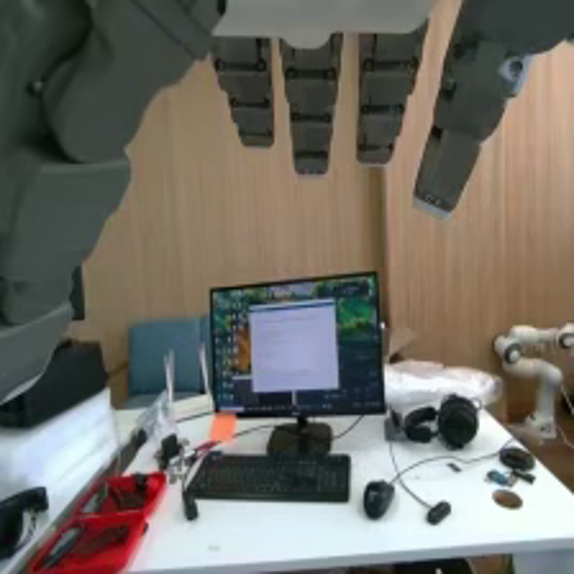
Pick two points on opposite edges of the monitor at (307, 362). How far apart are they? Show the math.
Physical span ≈ 52.8 cm
Edge pixels: (215, 368), (381, 359)
Span in pixels = √((381 − 215)² + (368 − 359)²) = 166 px
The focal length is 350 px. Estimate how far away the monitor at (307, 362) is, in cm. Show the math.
Depth = focal length × physical span / span in pixels = 350 × 52.8 / 166 = 111.3 cm
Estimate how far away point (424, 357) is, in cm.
258.3
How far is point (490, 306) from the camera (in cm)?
256.7
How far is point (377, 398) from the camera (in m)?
1.044
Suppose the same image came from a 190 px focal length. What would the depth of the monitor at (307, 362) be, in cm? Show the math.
Depth = focal length × physical span / span in pixels = 190 × 52.8 / 166 = 60.4 cm
